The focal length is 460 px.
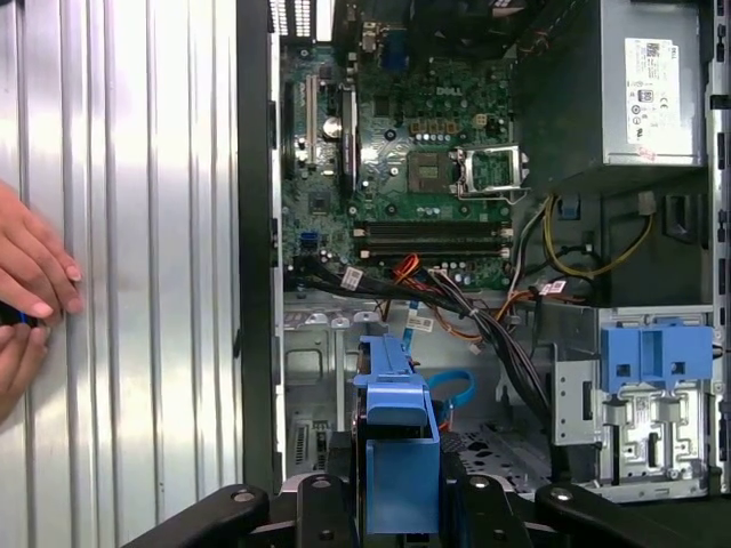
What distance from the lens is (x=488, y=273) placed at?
465 millimetres

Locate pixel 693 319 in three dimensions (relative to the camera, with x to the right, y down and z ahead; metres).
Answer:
(0.243, 0.029, 0.329)

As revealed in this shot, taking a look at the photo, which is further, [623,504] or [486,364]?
[486,364]

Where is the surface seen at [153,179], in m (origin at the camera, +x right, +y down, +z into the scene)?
(-0.207, -0.098, 0.447)

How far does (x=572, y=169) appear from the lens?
1.204 ft

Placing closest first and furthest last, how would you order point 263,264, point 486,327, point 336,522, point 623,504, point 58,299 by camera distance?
point 336,522 → point 263,264 → point 623,504 → point 486,327 → point 58,299

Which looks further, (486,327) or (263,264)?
(486,327)

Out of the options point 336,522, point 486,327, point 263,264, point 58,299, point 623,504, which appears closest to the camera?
point 336,522

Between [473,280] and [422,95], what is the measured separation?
7.64 inches

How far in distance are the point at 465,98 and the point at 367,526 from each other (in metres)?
0.43

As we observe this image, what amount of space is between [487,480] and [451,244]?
1.152 feet

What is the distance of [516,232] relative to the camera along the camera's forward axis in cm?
47.5

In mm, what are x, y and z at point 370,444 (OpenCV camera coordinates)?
(2, 48, 130)

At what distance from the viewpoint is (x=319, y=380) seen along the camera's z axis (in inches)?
18.11

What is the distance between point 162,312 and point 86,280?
0.262 ft

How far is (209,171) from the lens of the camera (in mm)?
453

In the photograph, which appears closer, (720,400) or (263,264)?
(263,264)

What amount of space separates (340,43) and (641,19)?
0.25 m

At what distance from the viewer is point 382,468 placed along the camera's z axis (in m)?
0.13

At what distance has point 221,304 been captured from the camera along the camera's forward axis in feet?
1.49

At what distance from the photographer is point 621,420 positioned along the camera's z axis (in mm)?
323

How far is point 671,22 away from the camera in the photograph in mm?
336

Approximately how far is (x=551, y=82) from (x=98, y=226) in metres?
0.45
